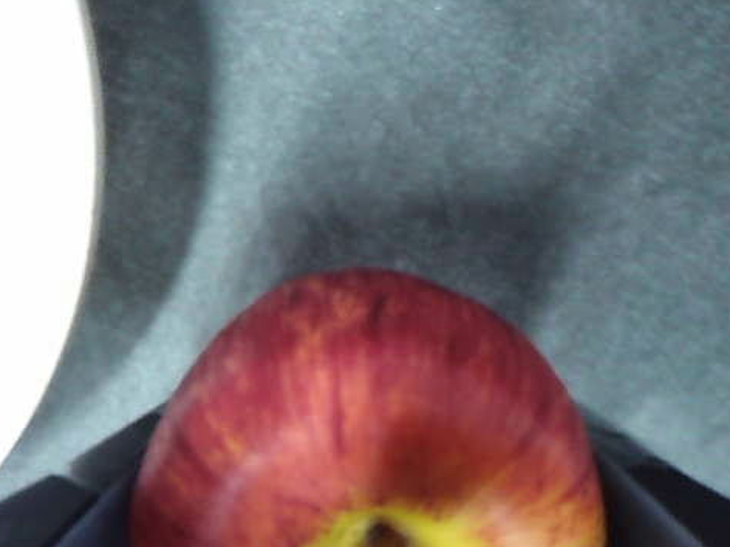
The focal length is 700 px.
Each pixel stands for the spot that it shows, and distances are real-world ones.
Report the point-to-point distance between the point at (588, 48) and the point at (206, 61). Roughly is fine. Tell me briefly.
Somewhere around 75 mm.
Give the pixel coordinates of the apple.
(365, 450)
